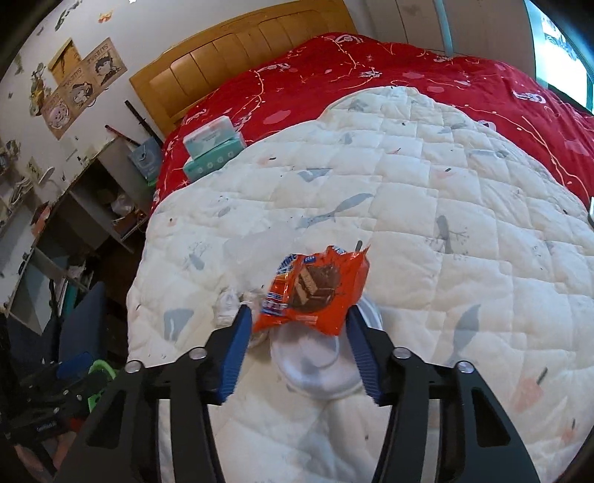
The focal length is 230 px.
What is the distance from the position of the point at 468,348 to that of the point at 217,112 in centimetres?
122.3

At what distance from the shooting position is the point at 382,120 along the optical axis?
38.7 centimetres

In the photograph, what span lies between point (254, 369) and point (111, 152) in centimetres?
169.0

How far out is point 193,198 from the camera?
39.9cm

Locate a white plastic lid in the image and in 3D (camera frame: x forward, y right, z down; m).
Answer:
[315, 366], at (0.153, 0.014, 0.083)

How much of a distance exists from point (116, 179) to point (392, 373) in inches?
63.55

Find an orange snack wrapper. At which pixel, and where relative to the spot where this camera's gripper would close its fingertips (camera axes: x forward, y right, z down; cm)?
(313, 291), offset (1.4, 1.0, -1.2)

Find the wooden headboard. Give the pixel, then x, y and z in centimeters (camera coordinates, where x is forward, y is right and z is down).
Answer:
[240, 62], at (114.5, -38.8, -132.3)

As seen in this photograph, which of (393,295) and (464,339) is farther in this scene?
(393,295)

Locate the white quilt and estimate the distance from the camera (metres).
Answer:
(427, 208), 0.222 metres

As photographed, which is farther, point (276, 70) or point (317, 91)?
point (276, 70)

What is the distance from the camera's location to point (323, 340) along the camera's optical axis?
158 millimetres

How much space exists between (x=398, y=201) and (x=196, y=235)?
0.934 ft

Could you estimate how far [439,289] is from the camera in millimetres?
167

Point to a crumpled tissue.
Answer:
[229,306]

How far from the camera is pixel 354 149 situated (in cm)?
33.8

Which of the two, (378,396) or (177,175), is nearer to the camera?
(378,396)

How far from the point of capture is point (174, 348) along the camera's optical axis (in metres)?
0.210

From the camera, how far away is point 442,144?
0.953 ft

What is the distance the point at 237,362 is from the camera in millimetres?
86

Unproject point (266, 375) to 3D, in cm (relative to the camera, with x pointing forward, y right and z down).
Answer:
(17.9, -2.6, 10.6)

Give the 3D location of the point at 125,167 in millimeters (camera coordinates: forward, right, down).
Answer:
(1195, -1210, -609)
